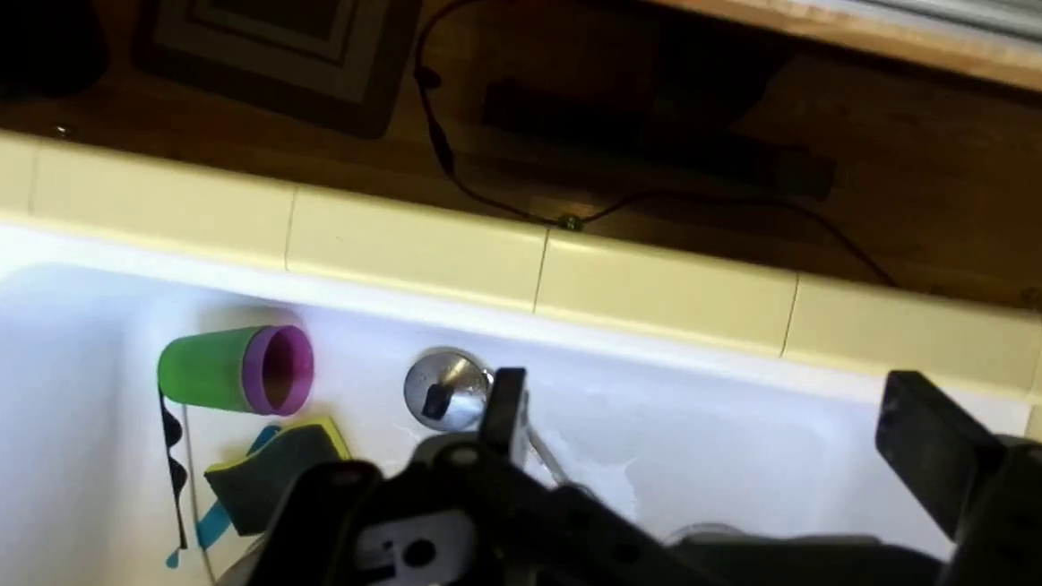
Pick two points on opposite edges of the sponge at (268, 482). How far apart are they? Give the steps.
Real size ≈ 13.5 cm
Edges: (222, 506), (345, 444)
Size in the image = √((345 − 222)² + (506 − 444)²) = 138 px
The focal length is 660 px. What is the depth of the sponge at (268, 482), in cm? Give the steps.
Distance = focal length × real size ÷ size in the image = 660 × 13.5 ÷ 138 = 64.6 cm
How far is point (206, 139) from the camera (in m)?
1.420
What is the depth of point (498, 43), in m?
1.356
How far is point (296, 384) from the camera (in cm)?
59.9
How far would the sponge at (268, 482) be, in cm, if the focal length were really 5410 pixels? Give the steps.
Distance = focal length × real size ÷ size in the image = 5410 × 13.5 ÷ 138 = 529.2 cm
